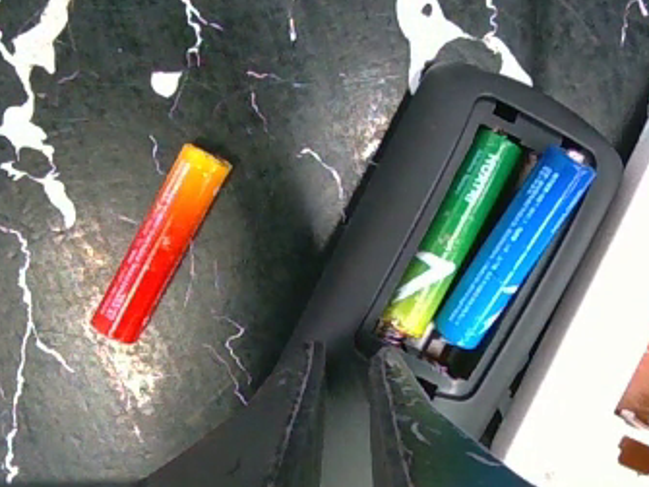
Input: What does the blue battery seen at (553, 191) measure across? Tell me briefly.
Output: Around 1.1 cm across.
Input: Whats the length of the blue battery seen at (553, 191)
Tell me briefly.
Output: Maybe 4.3 cm.
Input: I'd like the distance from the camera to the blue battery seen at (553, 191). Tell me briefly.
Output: About 14.0 cm.
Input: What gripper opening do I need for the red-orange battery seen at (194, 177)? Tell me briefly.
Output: That'd be about 1.0 cm.
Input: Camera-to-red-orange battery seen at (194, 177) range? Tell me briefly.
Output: 15.0 cm from the camera.
